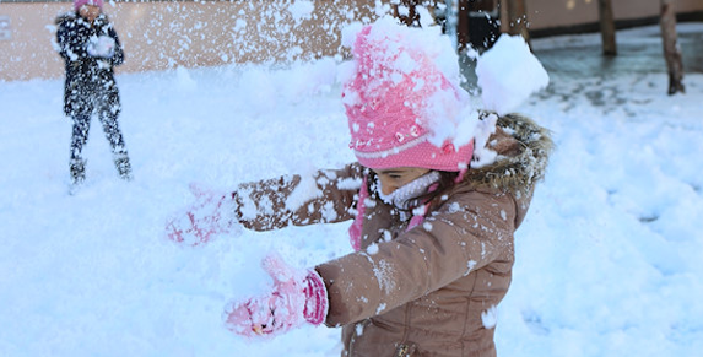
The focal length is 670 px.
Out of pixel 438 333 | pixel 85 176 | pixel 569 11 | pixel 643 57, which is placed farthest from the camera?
pixel 569 11

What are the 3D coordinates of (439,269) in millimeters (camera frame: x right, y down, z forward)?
(170, 174, 1289)

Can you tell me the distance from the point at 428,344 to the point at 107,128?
12.8 feet

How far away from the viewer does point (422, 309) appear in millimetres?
1541

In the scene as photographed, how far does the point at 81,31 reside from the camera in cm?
469

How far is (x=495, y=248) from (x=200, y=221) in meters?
0.68

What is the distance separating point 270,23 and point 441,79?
758 cm

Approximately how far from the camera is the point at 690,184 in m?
4.55

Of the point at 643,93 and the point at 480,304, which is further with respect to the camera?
the point at 643,93

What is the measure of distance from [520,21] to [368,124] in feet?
21.7

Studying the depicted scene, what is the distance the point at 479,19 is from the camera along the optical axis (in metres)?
12.2

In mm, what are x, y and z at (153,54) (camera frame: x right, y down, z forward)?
(-2592, -1625, 8813)

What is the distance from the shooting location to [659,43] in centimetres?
1426

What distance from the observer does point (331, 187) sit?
174 cm

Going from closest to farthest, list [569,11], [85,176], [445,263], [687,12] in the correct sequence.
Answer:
1. [445,263]
2. [85,176]
3. [569,11]
4. [687,12]

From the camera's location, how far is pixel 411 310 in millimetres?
1545

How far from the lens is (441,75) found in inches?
57.6

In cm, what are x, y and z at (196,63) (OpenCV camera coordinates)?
(-204, -152, 885)

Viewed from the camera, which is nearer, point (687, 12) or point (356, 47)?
point (356, 47)

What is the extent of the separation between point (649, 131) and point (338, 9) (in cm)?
477

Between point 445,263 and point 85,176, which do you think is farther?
point 85,176

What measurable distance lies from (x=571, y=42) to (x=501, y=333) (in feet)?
43.9

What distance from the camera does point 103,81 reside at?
4684 millimetres
